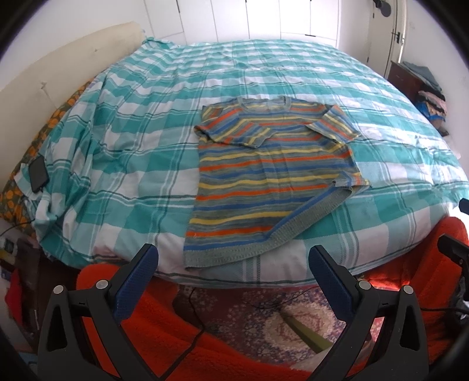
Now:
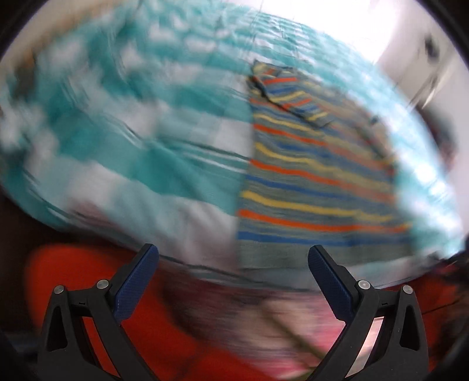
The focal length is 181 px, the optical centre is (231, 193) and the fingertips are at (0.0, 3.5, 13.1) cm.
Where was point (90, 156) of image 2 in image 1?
[100, 218]
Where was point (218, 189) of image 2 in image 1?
[175, 222]
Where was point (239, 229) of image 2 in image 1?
[185, 244]
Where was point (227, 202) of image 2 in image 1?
[181, 229]
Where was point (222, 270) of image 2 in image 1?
[187, 274]
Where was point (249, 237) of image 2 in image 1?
[191, 248]
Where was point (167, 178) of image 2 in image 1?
[145, 222]
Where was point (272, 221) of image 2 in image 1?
[208, 235]
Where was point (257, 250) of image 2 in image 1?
[197, 255]
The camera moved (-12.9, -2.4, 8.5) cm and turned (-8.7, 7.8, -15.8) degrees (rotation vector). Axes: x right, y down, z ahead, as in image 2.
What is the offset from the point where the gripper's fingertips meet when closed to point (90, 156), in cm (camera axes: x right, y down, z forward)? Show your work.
In image 1: (100, 218)
Lens distortion: too large to triangulate
Depth by eye ≈ 19.0 cm
Right of the camera ≈ -19.4 cm
Down from the camera ≈ -5.2 cm
Offset = (right, down, depth) - fingertips = (-19.4, -5.2, 19.0) - (0.0, 3.5, 13.1) = (-19.4, -8.7, 5.9) cm
Between the fingers? no
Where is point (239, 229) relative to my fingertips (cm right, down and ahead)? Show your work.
In image 1: (185, 244)
Lens distortion: small
Corrected for the turn = (185, 244) rotated by (8.7, -7.8, 15.8) degrees = (151, 199)
Disparity in x = 151 - 239 = -88 px
Pixels from centre = 151 - 231 = -80 px
Depth = (focal length · move right - pixels from centre · move ahead) / disparity = (181 · (-12.9) - (-80) · 8.5) / (-88) = (-2334.9 - (-680)) / (-88) = -1654.9 / (-88) = 18.8 cm
Right of the camera = (x - centre x) · depth / focal length = (239 - 231) · 18.8 / 181 = 0.8 cm
Down from the camera = (y - centre y) · depth / focal length = (229 - 193) · 18.8 / 181 = 3.7 cm
Offset = (right, down, depth) - fingertips = (0.8, 3.7, 18.8) - (0.0, 3.5, 13.1) = (0.8, 0.2, 5.7) cm
Between the fingers? no
